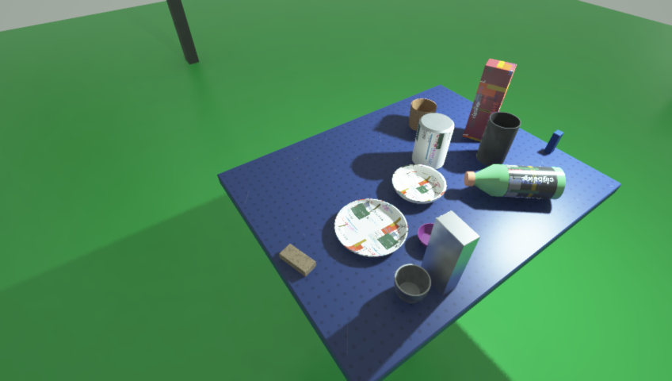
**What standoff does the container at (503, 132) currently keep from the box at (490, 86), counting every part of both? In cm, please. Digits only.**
2.3

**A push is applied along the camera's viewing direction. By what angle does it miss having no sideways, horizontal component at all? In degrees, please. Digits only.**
45

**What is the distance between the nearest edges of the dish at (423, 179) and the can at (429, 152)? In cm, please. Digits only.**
1.3

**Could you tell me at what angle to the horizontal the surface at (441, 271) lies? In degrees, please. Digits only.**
90

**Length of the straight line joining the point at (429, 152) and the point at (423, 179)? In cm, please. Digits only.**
6.2

